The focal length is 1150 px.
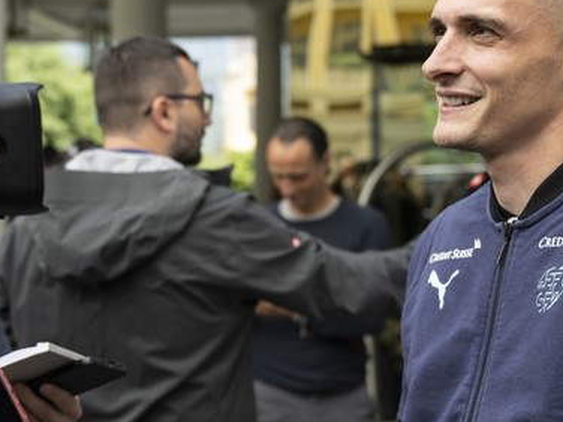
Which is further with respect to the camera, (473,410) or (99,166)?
(99,166)

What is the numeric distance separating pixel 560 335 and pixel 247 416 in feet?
5.92

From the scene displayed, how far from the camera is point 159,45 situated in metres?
3.50

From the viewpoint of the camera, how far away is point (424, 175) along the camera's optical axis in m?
8.93

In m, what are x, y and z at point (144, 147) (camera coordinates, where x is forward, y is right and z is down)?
(3.41, -0.41, -0.19)

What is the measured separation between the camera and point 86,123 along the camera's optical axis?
1224 inches

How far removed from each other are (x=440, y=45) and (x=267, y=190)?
49.0 feet

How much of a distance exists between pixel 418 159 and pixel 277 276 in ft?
19.8

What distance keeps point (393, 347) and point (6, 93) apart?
6258 millimetres

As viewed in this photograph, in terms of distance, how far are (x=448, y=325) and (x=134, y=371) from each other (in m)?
1.45

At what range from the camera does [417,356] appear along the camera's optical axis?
1.94m

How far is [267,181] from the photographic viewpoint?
56.2ft

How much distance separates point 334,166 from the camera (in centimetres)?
1253

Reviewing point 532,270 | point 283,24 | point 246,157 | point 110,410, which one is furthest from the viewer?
point 246,157

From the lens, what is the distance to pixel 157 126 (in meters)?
3.40

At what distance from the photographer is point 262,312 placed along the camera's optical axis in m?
4.52

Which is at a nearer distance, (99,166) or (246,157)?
(99,166)

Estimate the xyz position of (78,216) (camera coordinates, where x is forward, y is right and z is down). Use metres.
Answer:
(3.20, -0.57, 0.01)

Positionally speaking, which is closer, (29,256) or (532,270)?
(532,270)

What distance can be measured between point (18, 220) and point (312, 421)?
175 cm

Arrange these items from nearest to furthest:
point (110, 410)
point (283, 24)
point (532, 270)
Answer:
1. point (532, 270)
2. point (110, 410)
3. point (283, 24)

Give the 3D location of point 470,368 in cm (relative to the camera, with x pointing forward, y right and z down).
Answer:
(180, 29, 25)

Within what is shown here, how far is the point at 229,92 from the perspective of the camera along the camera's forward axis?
3427cm
